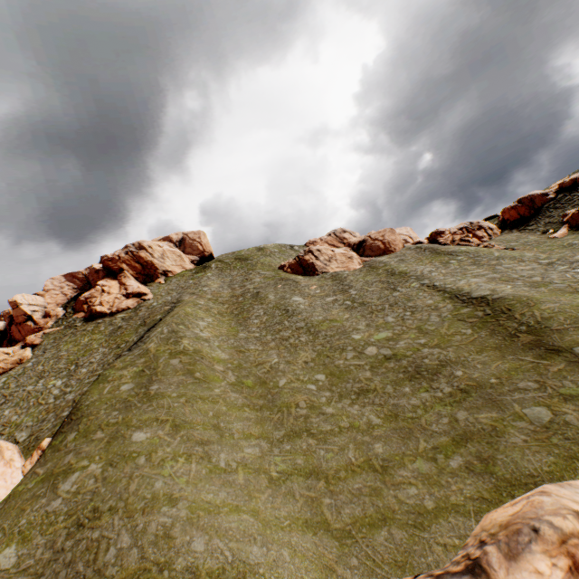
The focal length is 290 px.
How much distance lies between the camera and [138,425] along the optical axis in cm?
2033

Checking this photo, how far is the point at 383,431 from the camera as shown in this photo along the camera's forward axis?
62.0 feet

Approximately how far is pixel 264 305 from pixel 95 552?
3310 cm

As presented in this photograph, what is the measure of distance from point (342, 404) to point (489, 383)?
10141 mm

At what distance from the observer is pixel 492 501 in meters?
13.2

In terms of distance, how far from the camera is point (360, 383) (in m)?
24.0

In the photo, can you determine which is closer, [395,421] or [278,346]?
[395,421]

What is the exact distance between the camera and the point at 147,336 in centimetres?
3534

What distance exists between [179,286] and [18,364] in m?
27.8

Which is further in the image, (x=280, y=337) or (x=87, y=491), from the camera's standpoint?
(x=280, y=337)

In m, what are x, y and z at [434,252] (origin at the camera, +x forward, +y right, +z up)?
(47.47, 23.81, 6.01)

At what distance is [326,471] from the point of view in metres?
16.8

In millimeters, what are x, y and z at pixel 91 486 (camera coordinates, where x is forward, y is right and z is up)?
(16000, -10925, -10875)

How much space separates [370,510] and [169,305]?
46.7 metres

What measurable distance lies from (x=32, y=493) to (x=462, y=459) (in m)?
24.4

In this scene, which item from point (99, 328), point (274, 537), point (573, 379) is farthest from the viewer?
point (99, 328)

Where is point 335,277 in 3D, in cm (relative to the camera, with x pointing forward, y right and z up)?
(5138, 811, 217)

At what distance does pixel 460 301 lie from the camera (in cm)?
3023

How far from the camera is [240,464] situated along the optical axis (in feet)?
56.7

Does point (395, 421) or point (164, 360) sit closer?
point (395, 421)

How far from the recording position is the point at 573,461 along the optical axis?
1352 centimetres

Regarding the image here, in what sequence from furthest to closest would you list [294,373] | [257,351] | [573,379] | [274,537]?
[257,351], [294,373], [573,379], [274,537]

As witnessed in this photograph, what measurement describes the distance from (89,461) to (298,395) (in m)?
14.6
